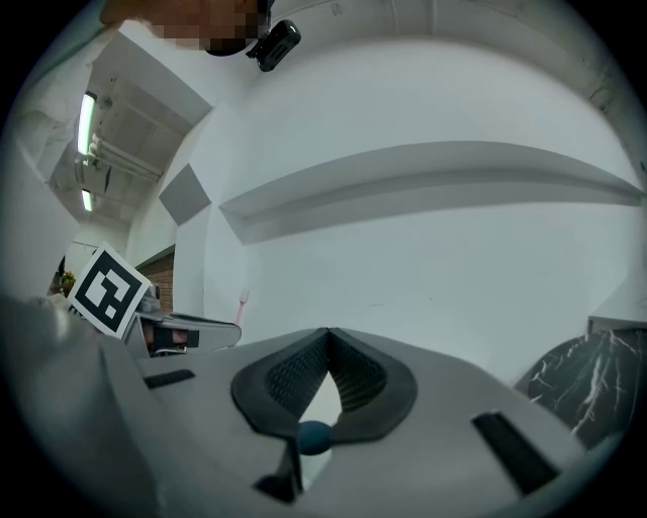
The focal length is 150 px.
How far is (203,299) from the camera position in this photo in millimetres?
478

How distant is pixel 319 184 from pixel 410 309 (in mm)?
529

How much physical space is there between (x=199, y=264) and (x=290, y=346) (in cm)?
66.0

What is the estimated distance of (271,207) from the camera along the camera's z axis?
0.662 m

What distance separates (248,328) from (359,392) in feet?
2.361

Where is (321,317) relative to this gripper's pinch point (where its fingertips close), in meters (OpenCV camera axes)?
(-0.010, 0.161, 0.415)

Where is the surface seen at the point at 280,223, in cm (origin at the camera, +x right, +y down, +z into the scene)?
(-20.0, -14.7, 63.8)

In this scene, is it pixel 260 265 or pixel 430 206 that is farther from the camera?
pixel 260 265

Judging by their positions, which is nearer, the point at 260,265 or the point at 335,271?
the point at 335,271

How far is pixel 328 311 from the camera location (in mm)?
518

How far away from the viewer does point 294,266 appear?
0.585 meters

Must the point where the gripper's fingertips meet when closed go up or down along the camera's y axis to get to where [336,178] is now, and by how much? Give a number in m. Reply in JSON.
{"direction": "up", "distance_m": 0.328}

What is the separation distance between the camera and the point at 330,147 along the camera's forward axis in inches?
16.48

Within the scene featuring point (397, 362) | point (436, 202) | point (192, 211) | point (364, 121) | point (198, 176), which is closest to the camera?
point (397, 362)

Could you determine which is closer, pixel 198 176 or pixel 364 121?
pixel 364 121

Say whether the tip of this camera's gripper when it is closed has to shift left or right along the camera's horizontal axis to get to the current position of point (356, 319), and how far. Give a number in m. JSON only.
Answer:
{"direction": "right", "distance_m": 0.106}

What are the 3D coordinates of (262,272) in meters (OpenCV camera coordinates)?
(-0.280, 0.068, 0.634)

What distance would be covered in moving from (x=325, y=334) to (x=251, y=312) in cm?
65.9

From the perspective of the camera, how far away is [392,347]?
2.99 inches

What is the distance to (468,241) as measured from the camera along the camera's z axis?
0.394 meters

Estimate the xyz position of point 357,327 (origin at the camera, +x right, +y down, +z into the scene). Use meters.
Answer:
(0.102, 0.234, 0.477)

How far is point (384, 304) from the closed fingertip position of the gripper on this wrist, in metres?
0.416

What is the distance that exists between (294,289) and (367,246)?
31.4 cm

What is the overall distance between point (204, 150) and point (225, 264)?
0.542 meters

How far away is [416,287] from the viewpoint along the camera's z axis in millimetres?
436

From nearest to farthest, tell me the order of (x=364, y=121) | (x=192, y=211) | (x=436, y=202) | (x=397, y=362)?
(x=397, y=362)
(x=364, y=121)
(x=436, y=202)
(x=192, y=211)

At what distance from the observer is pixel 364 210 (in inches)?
20.66
